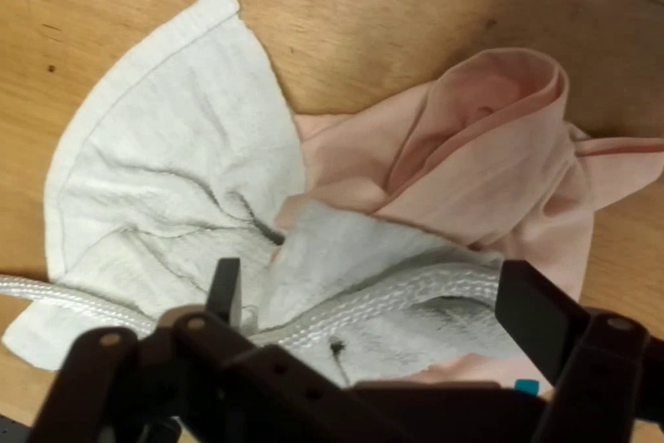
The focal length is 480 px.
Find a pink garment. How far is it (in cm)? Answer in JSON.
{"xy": [463, 162], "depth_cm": 19.8}
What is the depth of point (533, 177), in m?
0.202
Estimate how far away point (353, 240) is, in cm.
20.4
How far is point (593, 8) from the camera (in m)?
0.229
